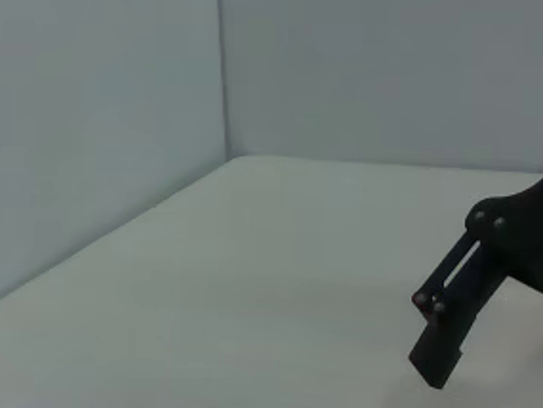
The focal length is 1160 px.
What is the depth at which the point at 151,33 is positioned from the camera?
2.995ft

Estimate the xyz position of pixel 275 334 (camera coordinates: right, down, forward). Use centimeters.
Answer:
(0.2, 7.9, 70.2)

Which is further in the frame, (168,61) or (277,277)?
(168,61)

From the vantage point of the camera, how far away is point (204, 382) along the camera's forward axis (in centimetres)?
64.3

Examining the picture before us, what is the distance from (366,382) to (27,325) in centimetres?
22.2

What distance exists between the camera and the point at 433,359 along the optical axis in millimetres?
479

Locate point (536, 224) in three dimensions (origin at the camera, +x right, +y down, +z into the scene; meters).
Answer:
(0.102, 0.008, 0.466)

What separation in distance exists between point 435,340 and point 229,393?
18.3 centimetres

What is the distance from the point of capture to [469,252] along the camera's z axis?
1.573ft

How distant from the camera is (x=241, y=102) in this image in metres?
1.056

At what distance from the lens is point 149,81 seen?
3.013ft

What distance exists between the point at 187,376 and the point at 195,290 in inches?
5.01

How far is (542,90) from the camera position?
3.136 ft

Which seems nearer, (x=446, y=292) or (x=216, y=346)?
(x=446, y=292)

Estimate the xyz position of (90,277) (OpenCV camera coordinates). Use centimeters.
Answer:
(-12.6, 5.1, 80.0)

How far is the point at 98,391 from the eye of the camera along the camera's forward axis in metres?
0.635

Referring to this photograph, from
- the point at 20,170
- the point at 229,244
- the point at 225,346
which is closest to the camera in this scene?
the point at 225,346

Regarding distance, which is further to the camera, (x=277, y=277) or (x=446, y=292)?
(x=277, y=277)

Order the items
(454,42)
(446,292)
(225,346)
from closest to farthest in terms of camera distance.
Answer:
(446,292), (225,346), (454,42)

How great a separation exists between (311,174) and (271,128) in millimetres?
67

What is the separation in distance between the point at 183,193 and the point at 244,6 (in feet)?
0.571

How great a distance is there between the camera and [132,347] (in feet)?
2.260

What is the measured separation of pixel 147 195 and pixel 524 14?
0.326 metres
